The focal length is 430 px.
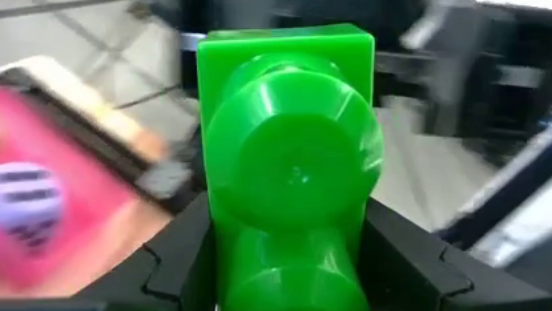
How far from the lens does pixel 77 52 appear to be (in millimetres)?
2799

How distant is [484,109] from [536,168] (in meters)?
0.470

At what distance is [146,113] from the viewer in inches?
104.18

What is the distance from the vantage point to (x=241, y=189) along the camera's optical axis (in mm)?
70

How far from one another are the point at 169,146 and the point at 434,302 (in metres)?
0.826

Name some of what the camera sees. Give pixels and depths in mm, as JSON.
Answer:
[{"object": "bright green block", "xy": [287, 196], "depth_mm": 71}]

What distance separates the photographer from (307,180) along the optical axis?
71 millimetres

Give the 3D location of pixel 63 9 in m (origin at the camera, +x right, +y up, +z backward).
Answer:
(-1.638, 1.120, -3.133)

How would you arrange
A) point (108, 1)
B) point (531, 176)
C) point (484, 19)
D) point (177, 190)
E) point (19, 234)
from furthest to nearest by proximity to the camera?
point (108, 1) → point (177, 190) → point (531, 176) → point (19, 234) → point (484, 19)

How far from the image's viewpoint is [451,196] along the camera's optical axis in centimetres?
496.0

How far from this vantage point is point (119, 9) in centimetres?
366.0

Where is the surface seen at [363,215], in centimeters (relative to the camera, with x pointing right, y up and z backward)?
(1.8, -1.2, -9.0)

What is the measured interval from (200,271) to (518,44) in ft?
0.600

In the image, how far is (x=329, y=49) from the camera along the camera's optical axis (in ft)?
0.260

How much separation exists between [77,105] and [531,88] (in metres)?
0.735

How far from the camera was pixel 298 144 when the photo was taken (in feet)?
0.225

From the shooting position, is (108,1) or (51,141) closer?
(51,141)

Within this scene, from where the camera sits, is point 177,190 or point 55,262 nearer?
point 55,262
